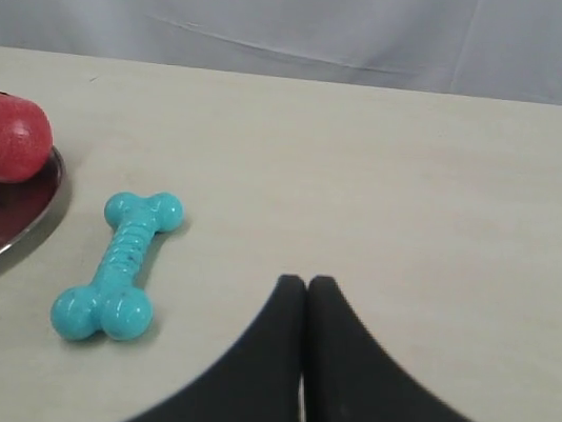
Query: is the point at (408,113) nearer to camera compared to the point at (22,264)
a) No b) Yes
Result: a) No
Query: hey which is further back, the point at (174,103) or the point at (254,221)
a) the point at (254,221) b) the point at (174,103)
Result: b) the point at (174,103)
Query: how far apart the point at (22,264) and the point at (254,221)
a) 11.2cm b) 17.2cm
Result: b) 17.2cm
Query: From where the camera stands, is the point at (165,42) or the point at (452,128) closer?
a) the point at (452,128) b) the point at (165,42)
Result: a) the point at (452,128)
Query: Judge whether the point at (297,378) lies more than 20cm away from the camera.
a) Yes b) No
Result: b) No
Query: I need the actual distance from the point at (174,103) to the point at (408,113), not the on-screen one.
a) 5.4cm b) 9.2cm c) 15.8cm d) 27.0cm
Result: d) 27.0cm
